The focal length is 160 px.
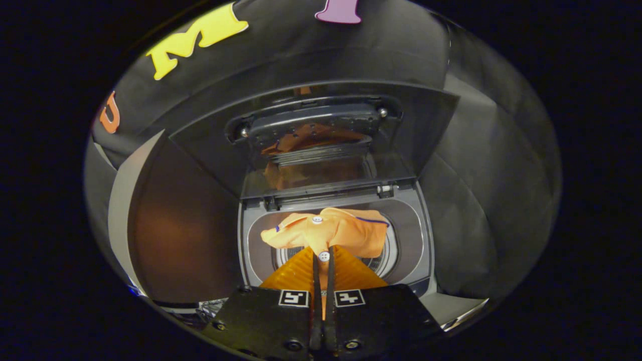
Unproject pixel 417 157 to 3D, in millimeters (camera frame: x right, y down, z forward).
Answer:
(146, -47, 225)

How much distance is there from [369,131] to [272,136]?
111 mm

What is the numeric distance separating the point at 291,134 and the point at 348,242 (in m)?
0.144

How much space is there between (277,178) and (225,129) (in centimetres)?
12.0

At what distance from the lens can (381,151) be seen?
208 mm

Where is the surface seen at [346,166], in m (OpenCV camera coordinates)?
(0.031, -0.028, 0.233)

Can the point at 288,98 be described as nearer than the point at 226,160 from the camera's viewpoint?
Yes

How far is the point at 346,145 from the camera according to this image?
0.635 feet

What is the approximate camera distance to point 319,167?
231mm

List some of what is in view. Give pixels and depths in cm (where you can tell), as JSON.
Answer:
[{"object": "orange garment", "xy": [328, 231], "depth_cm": 15.4}, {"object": "lid", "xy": [311, 140], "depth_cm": 18.0}, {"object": "drum", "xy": [385, 257]}, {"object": "top-loading washing machine", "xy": [427, 235], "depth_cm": 23.1}]

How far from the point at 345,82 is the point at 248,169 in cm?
18.7

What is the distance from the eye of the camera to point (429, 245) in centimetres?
22.3

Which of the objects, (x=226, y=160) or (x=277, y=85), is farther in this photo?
(x=277, y=85)

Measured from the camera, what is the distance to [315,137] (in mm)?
176

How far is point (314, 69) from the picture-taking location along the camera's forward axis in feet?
1.228

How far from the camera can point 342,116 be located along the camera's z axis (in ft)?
0.493

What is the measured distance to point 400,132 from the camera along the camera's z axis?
0.585 ft

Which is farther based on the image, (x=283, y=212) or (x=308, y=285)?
(x=283, y=212)
